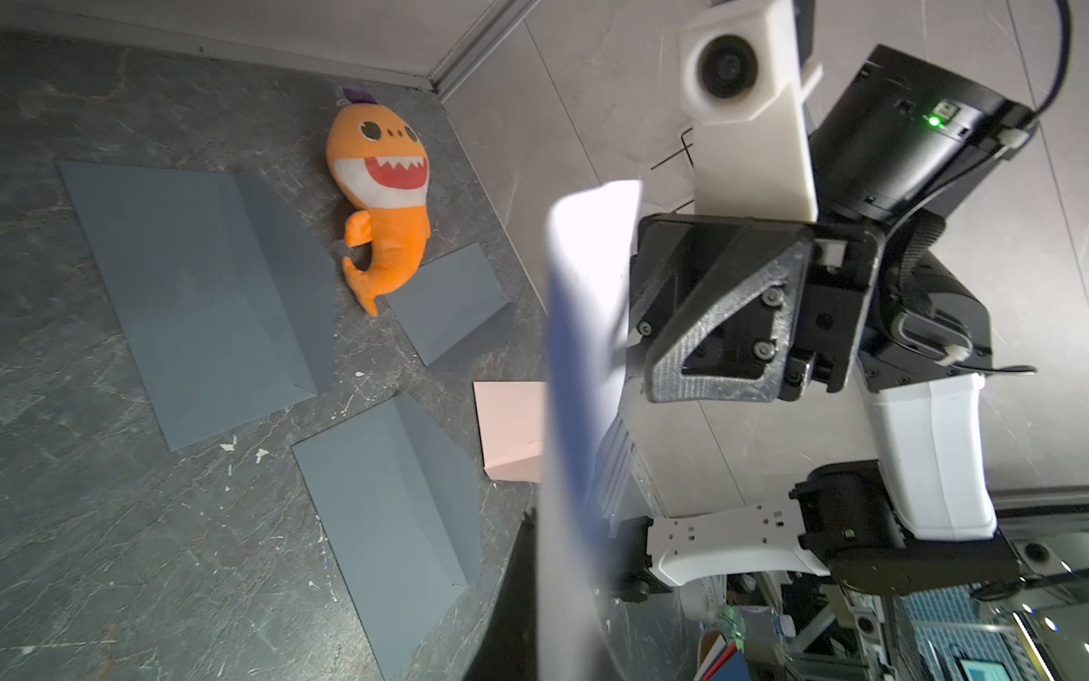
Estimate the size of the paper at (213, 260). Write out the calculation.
Real span: about 21.9 cm
Edges: (178, 170), (272, 411)
Span in the image = sqrt((272 - 178)^2 + (411 - 170)^2) = 259 px
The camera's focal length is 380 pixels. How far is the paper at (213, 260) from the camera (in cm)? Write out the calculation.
Depth = focal length * real span / span in the image = 380 * 21.9 / 259 = 32.1 cm
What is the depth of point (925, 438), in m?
0.27
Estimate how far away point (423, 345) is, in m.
0.49
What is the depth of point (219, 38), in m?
0.42
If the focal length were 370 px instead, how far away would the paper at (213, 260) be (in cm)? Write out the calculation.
Depth = focal length * real span / span in the image = 370 * 21.9 / 259 = 31.3 cm
